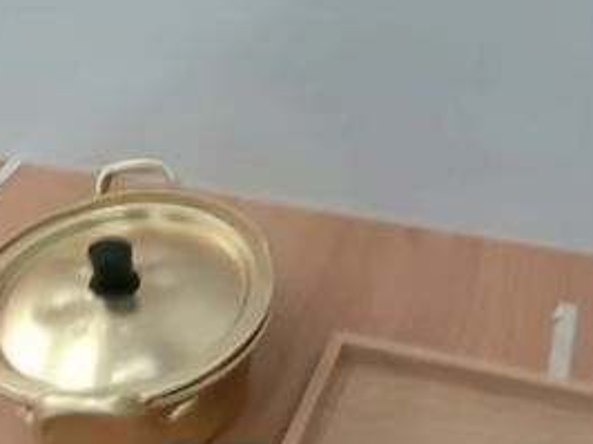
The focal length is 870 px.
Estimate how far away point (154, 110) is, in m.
0.643
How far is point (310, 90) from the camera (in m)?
0.590
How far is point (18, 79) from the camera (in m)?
0.664
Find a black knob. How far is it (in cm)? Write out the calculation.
Position in the image: (114, 277)
Opposite edges: (112, 237), (115, 297)
Span in pixels = √((115 - 112)² + (297 - 237)²) = 60 px
Actual span ≈ 3.2 cm
Distance from the camera = focal length × actual span / span in pixels = 870 × 3.2 / 60 = 46.4 cm
